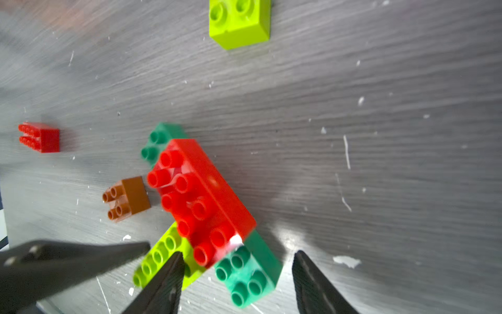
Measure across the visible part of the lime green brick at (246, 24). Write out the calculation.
Actual size ≈ 3.5 cm
Edge pixels: (209, 24), (270, 24)
Apparent size = 270 − 209 = 61 px
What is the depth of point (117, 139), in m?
0.189
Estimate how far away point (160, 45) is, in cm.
14.7
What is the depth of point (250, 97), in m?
0.115
